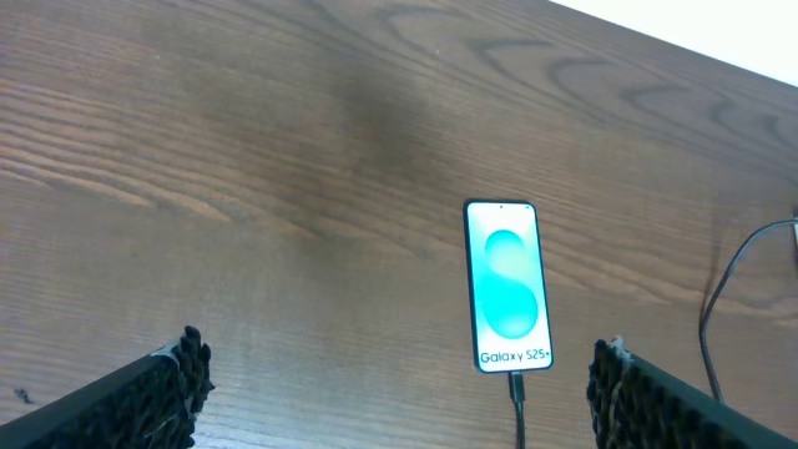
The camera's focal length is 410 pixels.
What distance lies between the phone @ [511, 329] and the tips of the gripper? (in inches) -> 11.7
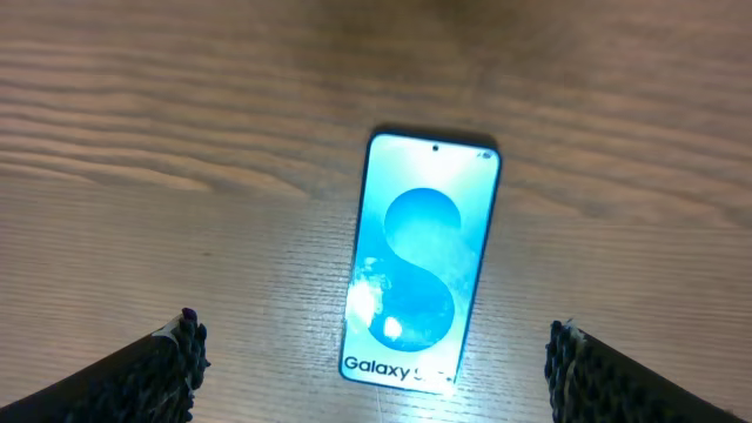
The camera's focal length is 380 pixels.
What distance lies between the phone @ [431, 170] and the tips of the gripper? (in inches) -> 5.3
